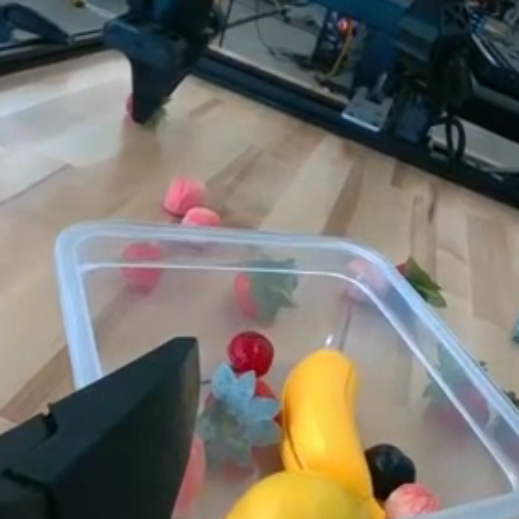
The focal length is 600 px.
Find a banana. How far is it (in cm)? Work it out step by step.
Pixel: (324, 412)
Opposite edges: (284, 433), (356, 423)
Apparent size = √((356 - 284)² + (433 - 423)²) = 73 px
Actual size ≈ 3.1 cm
Depth = focal length · actual size / apparent size = 600 · 3.1 / 73 = 25.5 cm
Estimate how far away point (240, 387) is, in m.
0.269
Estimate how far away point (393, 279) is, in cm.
30.7
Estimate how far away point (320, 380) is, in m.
0.272
